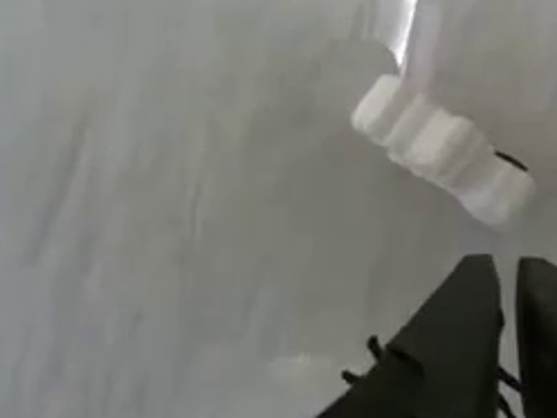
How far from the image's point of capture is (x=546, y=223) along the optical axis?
5.28 inches

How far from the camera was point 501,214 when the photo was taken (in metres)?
0.124

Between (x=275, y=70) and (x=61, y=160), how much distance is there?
3.9 cm

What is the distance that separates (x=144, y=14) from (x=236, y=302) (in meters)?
0.053

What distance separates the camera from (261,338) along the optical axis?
13.9 cm

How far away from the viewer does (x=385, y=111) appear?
4.89 inches

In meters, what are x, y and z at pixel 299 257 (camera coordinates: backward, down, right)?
(-0.136, 0.009, 0.004)

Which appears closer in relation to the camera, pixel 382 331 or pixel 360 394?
pixel 360 394

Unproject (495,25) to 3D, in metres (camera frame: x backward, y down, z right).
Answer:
(-0.129, -0.034, 0.040)

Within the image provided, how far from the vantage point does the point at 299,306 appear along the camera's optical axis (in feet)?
0.452

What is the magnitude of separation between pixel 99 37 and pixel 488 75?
0.069 metres

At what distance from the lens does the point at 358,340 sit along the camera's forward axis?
0.138 m

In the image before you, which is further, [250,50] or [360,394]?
[250,50]

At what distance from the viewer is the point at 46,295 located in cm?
13.9

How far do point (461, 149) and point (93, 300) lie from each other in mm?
70

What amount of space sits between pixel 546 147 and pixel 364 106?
0.037 m

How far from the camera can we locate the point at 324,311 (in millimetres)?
138

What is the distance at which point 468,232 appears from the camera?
0.135m

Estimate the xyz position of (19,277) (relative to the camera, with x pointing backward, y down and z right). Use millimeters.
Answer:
(-139, 11, -43)

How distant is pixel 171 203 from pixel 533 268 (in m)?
0.066
